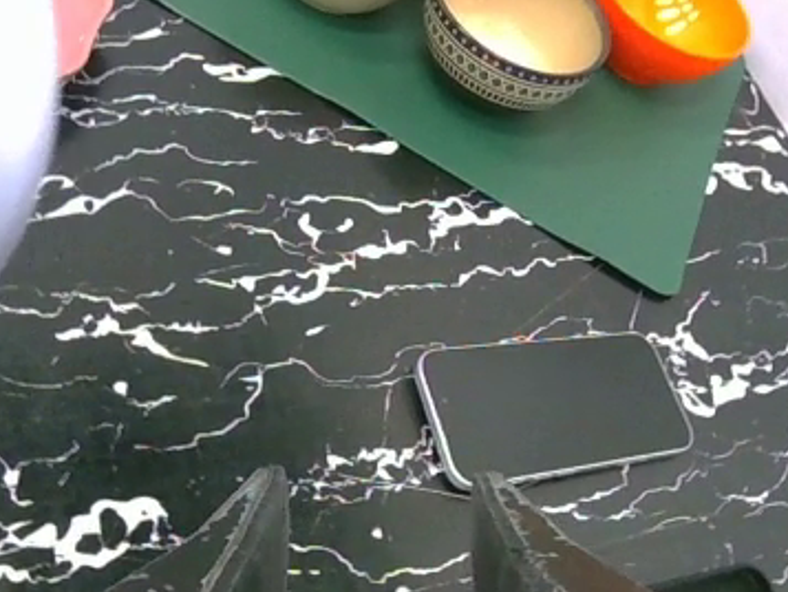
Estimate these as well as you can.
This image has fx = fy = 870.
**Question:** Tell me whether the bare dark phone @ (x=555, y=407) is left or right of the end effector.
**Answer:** With respect to the fingers, the bare dark phone @ (x=555, y=407) is located on the right.

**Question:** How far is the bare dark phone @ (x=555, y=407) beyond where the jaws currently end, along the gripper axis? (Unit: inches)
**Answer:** The forward distance from the fingertips along the gripper's pointing direction to the bare dark phone @ (x=555, y=407) is 7.2 inches.

